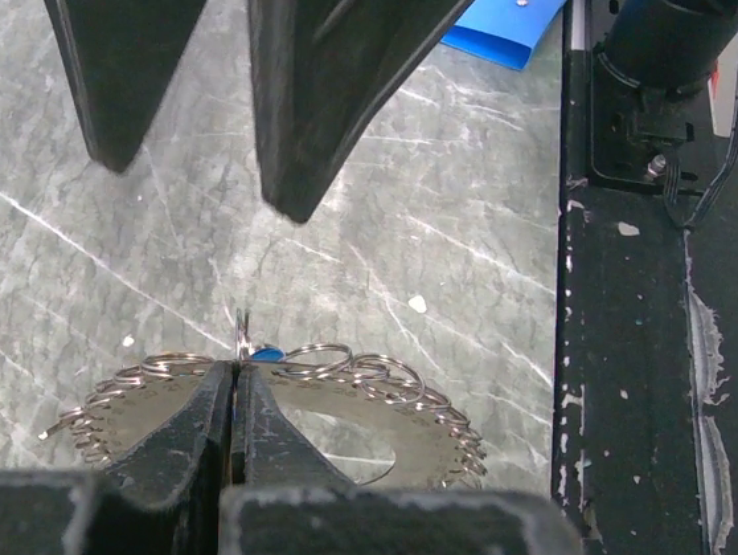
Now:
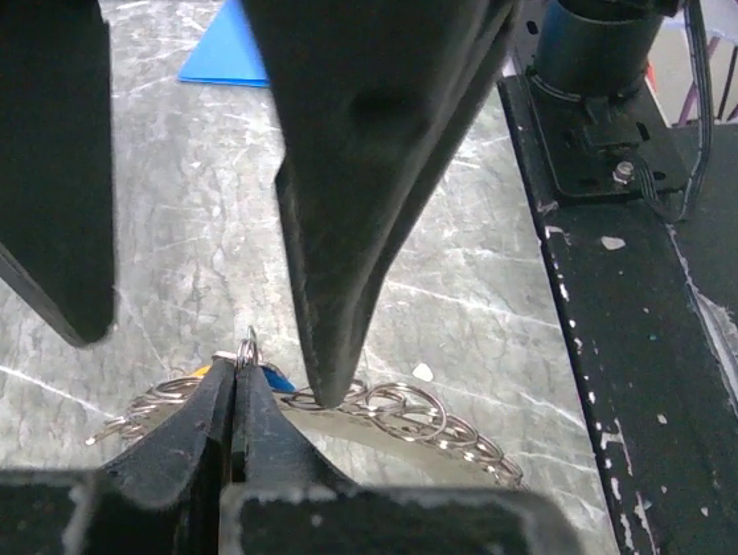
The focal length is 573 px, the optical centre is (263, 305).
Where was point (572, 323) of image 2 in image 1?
[567, 293]
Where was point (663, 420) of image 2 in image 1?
[624, 395]
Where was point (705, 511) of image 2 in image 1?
[637, 480]
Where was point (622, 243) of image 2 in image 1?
[636, 231]
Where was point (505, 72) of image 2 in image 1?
[574, 44]
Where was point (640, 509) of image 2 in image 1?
[580, 465]
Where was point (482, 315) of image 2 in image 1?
[486, 266]
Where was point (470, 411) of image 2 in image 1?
[451, 347]
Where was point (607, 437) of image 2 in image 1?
[570, 399]
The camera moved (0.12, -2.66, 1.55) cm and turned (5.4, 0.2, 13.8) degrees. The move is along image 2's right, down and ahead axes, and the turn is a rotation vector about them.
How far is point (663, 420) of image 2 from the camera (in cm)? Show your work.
Match in image 1: (624, 395)
Lens distortion: small
Without the rotation = (624, 395) rotated by (-5.4, -0.2, -13.8) degrees = (643, 360)
Parallax in y = 360 - 420 = -60 px
Pixels from centre = 360 - 305 = 55 px
Depth = (focal length * move down - pixels from centre * move ahead) / parallax = (573 * (-2.66) - 55 * 1.55) / (-60) = (-1524.18 - 85.25) / (-60) = -1609.43 / (-60) = 26.8 cm
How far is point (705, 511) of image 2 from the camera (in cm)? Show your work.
Match in image 1: (637, 480)
Lens distortion: too large to triangulate
Estimated depth ~ 24.1 cm
